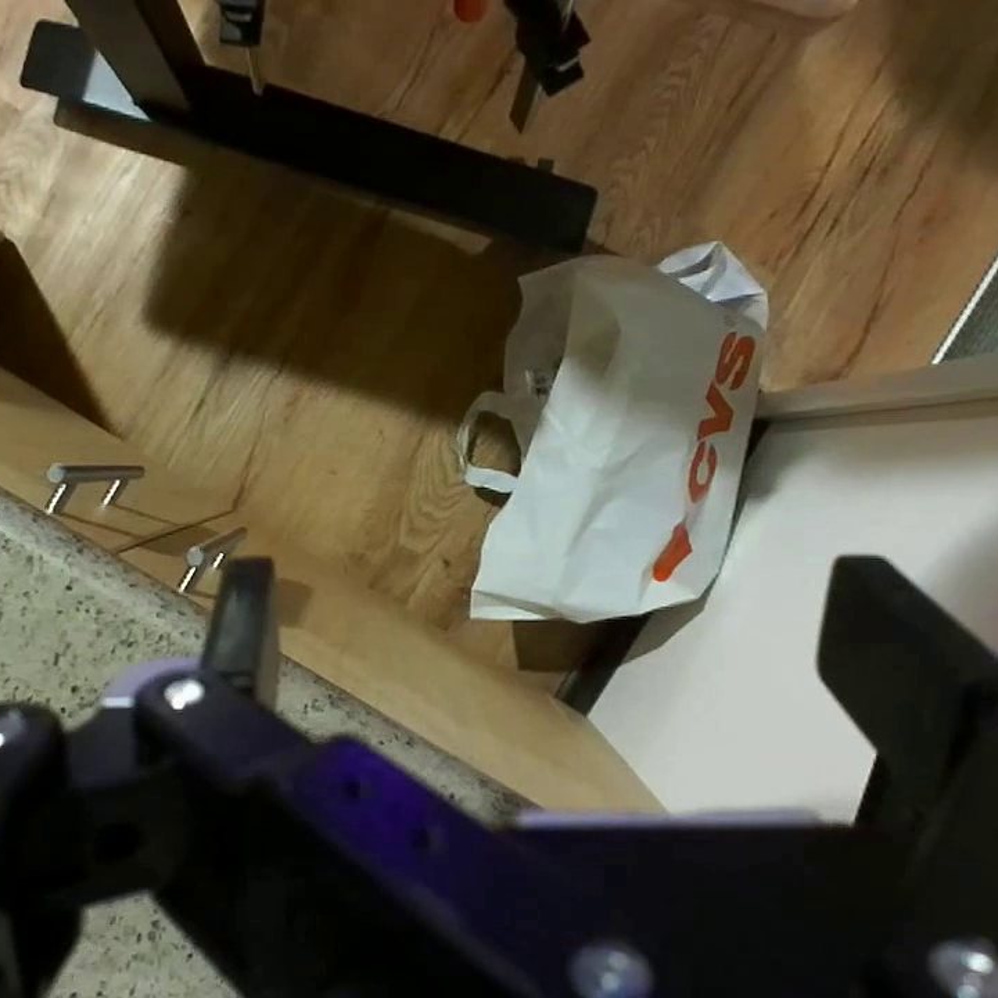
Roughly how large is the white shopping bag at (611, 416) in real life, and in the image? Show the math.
Actual span ≈ 34.3 cm
Opposite edges: (607, 619), (615, 256)
Span in pixels = sqrt((615 - 607)^2 + (619 - 256)^2) = 363 px
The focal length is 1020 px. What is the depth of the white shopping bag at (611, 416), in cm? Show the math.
Distance from the camera = focal length * actual span / span in pixels = 1020 * 34.3 / 363 = 96.4 cm
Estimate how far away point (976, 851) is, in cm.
8.3
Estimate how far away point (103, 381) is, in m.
1.20
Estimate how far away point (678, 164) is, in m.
1.18
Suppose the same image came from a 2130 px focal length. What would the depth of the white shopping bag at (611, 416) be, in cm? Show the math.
Distance from the camera = focal length * actual span / span in pixels = 2130 * 34.3 / 363 = 201.3 cm
